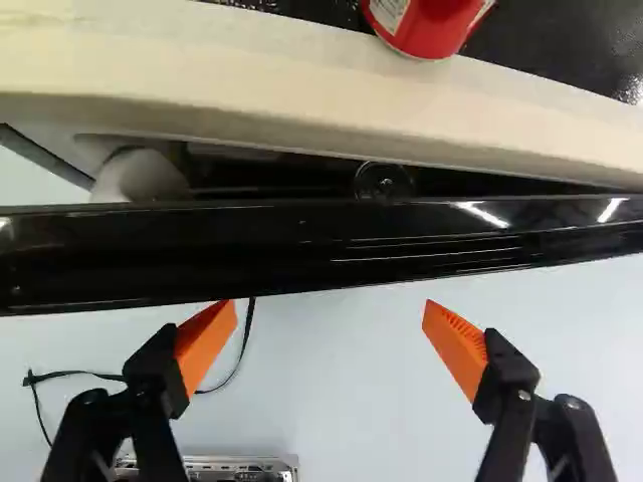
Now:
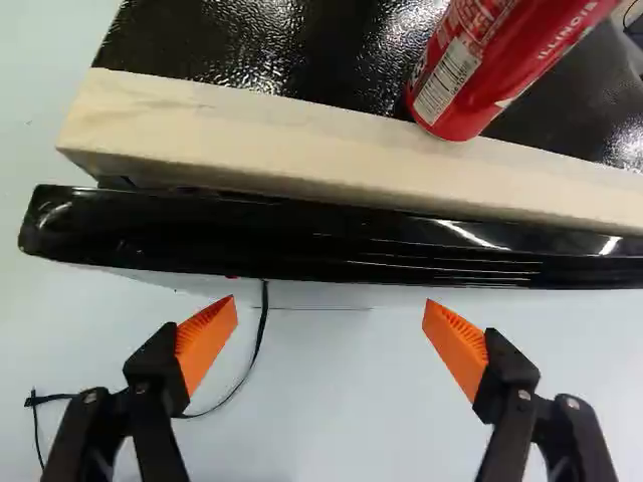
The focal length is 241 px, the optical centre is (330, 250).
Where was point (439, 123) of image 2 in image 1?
[403, 32]
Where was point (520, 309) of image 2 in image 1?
[513, 273]
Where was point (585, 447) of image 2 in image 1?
on the gripper
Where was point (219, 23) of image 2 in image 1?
out of view
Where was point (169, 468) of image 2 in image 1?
on the gripper
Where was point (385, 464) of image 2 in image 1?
[378, 421]
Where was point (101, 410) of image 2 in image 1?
on the gripper
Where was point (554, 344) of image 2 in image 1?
[544, 307]
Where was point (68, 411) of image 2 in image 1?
on the gripper
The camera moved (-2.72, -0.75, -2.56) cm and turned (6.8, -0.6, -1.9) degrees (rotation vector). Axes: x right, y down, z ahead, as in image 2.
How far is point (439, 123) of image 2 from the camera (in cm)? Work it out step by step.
Match in image 1: (403, 32)
Lens distortion: small
Without the rotation = (403, 32) rotated by (-6.8, 0.6, 1.9) degrees = (405, 81)
Shift in y = 81 − 123 = -42 px
Pixels from centre = 81 − 250 = -169 px
Depth = (focal length × move down − pixels from centre × move ahead) / shift = (241 × (-0.75) − (-169) × (-2.56)) / (-42) = (-180.75 − 432.64) / (-42) = -613.39 / (-42) = 14.6 cm
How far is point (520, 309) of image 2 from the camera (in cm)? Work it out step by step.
Match in image 1: (513, 273)
Lens distortion: small
Without the rotation = (513, 273) rotated by (-6.8, 0.6, 1.9) degrees = (519, 309)
Shift in x = 519 − 520 = -1 px, too small to triangulate
Depth ≈ 109.0 cm
